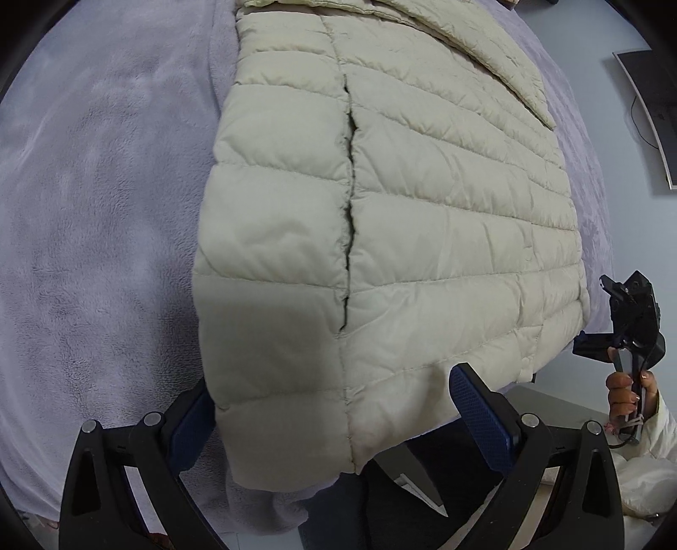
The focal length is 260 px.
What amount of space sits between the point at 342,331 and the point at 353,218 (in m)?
0.045

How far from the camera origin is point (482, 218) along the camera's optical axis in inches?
5.53

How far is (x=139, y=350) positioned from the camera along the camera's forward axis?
0.329 feet

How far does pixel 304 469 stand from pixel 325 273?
3.39 inches

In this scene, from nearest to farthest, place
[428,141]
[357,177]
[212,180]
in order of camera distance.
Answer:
[212,180] < [357,177] < [428,141]

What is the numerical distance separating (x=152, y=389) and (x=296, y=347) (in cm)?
8.8

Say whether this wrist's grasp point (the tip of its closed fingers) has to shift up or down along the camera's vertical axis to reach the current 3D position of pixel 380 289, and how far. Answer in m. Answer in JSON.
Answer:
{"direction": "up", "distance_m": 0.034}

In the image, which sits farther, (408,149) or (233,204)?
(408,149)

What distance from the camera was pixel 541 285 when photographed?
0.174m

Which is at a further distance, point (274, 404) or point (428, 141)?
point (428, 141)

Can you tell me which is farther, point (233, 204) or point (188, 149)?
point (188, 149)

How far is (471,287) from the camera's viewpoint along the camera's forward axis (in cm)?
13.5

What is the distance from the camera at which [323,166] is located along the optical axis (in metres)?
0.092

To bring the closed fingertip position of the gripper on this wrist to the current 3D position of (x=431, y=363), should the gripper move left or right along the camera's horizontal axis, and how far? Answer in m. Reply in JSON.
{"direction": "right", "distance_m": 0.046}

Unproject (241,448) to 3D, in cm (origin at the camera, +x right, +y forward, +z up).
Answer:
(-3.9, 8.4, -6.4)

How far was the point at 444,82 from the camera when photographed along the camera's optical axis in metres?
0.134

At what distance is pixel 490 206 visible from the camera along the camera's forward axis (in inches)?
5.67

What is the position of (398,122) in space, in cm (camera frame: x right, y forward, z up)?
(3.0, 11.2, 8.5)

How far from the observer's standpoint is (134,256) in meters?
0.099

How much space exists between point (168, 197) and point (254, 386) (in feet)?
0.325

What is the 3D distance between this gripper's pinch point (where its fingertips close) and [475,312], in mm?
81

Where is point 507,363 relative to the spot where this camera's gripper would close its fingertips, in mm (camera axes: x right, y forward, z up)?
(119, 22, -19)

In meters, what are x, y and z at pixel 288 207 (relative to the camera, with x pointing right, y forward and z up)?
(-0.018, 0.087, 0.028)

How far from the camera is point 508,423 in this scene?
0.198ft

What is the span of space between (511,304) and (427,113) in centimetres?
13.6

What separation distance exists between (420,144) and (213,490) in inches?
8.96

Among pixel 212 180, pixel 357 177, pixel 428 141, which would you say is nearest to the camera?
pixel 212 180
